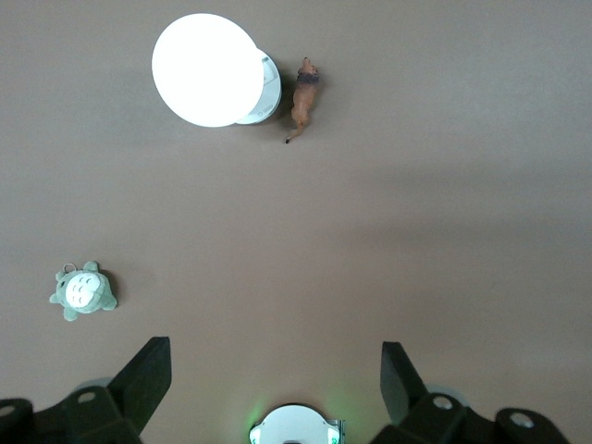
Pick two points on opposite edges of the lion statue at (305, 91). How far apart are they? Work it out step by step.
Real size ≈ 11.9 cm
Edge pixels: (297, 135), (311, 62)
Apparent size = sqrt((311 - 297)^2 + (135 - 62)^2) = 74 px
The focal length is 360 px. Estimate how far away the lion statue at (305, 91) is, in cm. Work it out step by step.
Distance = focal length * real size / apparent size = 360 * 11.9 / 74 = 57.9 cm
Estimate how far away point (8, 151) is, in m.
0.621
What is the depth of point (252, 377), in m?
0.732
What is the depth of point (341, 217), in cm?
64.4
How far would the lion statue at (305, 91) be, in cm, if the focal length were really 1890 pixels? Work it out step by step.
Distance = focal length * real size / apparent size = 1890 * 11.9 / 74 = 303.9 cm
